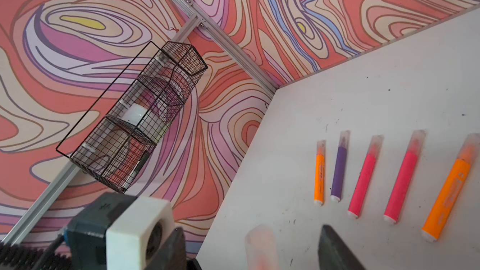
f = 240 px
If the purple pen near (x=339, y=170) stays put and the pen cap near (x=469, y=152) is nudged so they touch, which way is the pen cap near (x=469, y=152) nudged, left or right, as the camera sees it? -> Left
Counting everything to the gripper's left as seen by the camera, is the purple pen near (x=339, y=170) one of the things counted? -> No
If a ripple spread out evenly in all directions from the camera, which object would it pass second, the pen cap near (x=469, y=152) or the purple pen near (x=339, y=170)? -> The purple pen
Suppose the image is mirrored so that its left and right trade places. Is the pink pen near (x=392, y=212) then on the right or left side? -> Left
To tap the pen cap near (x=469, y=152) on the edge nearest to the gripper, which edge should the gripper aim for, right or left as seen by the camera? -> Left
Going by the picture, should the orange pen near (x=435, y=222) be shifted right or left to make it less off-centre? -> Left
